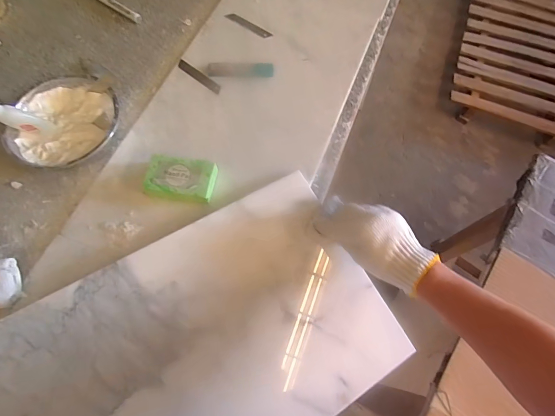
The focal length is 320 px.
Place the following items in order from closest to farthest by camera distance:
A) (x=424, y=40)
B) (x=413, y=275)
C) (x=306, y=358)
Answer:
(x=413, y=275) → (x=306, y=358) → (x=424, y=40)

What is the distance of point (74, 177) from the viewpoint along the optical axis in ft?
1.66

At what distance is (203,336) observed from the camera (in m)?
0.40

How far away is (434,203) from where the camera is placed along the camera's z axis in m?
1.32

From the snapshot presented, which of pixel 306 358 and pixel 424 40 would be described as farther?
pixel 424 40

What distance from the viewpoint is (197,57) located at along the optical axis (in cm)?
58.3

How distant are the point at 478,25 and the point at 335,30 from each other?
135.4cm

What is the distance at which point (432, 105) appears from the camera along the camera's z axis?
147.9 cm

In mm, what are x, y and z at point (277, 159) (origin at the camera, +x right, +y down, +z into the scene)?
(1, -77, 514)

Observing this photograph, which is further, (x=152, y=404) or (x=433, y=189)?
(x=433, y=189)

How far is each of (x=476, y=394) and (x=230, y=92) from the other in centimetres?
64.3

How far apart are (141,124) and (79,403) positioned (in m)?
0.39

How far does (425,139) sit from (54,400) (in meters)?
1.51

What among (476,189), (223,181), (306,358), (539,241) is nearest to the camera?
(306,358)

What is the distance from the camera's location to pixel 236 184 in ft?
1.64

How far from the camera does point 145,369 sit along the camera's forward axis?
0.39 metres

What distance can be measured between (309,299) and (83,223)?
337 mm

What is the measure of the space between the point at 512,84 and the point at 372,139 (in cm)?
66.4

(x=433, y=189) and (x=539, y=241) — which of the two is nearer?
(x=539, y=241)

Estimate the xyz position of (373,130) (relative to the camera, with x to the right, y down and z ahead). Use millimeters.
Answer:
(444, -358, 1472)

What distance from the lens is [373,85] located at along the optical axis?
5.032 feet

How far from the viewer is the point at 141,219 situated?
1.558 ft

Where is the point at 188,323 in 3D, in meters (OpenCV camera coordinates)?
(-0.110, 0.143, 0.404)
